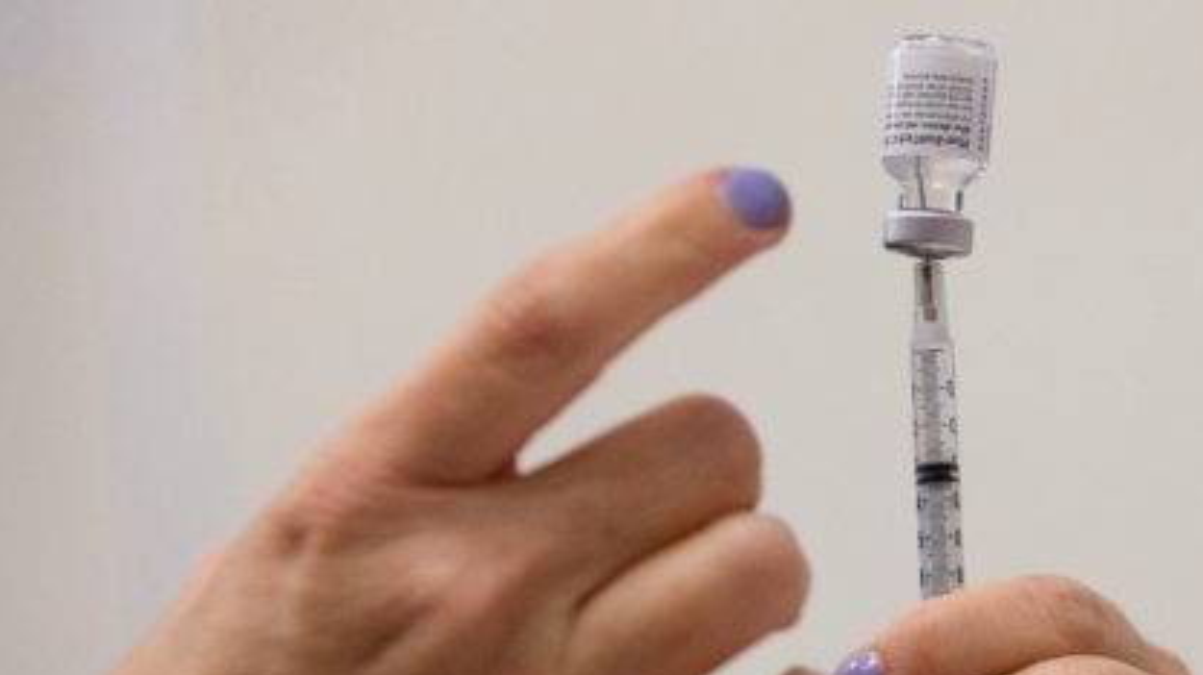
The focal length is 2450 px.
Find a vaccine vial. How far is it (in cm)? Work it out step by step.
Location: (936, 139)
Opposite edges: (924, 255), (944, 38)
Span in the image = √((944 − 924)² + (255 − 38)²) = 218 px
True span ≈ 3.5 cm
Depth = focal length × true span ÷ span in the image = 2450 × 3.5 ÷ 218 = 39.3 cm
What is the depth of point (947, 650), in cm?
39.6
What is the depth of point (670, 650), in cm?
32.2
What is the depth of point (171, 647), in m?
0.322
